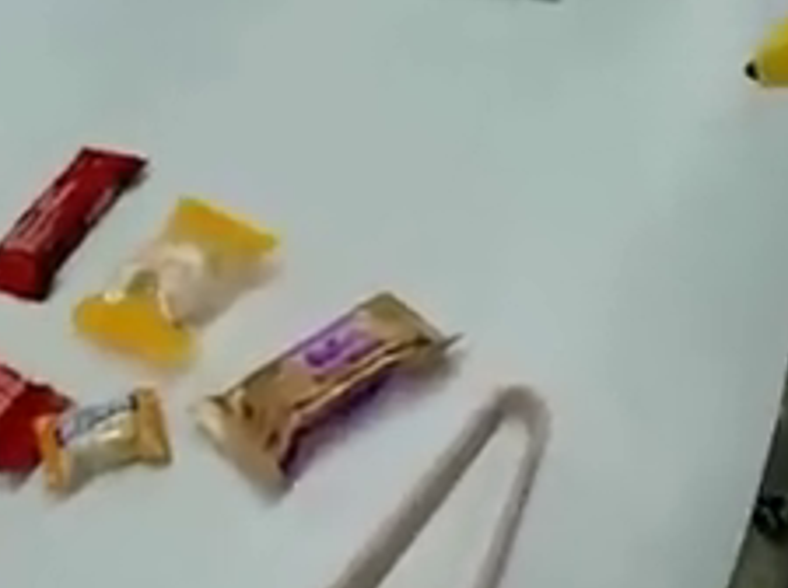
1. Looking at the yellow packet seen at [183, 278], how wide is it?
1.4 inches.
